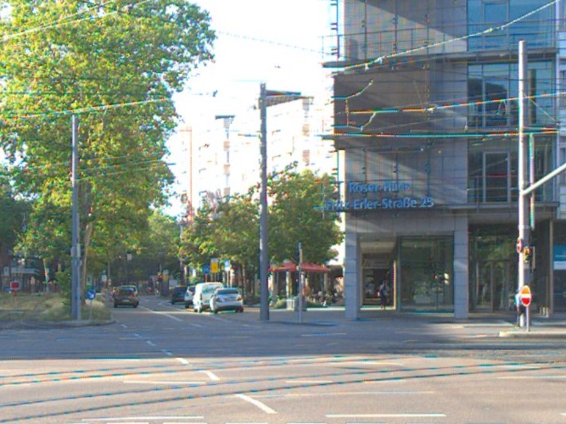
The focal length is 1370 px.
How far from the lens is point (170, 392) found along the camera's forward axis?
20.7 metres

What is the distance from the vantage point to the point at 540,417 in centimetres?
1668

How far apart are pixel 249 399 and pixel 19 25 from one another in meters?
50.5

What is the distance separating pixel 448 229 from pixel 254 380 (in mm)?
41077

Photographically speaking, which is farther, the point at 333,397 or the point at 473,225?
the point at 473,225

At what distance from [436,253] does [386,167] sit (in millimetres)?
6385

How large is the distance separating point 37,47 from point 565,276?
27.2 m

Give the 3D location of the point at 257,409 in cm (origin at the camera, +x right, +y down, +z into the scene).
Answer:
(-32, 243, 1758)

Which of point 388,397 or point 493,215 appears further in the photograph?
point 493,215

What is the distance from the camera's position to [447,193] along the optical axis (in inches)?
2509

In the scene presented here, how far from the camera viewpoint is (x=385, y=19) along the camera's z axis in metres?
65.1

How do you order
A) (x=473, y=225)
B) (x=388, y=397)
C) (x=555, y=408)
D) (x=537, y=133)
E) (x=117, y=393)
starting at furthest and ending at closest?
(x=473, y=225) → (x=537, y=133) → (x=117, y=393) → (x=388, y=397) → (x=555, y=408)

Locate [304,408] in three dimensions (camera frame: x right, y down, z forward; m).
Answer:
(0.28, 2.44, 17.77)

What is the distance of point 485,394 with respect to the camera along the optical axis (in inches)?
779

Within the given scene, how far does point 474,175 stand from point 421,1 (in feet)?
27.6

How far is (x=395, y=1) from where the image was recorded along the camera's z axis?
63.6 m

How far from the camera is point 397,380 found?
22897mm

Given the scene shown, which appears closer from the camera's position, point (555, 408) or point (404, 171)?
point (555, 408)

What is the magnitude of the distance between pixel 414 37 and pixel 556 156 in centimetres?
848

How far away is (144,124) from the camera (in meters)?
76.0

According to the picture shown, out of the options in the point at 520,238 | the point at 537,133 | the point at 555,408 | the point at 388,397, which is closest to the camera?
the point at 555,408

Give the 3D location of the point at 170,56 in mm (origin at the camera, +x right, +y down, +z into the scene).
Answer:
(-5444, -7177, 66679)

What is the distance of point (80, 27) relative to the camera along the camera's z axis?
6780 cm
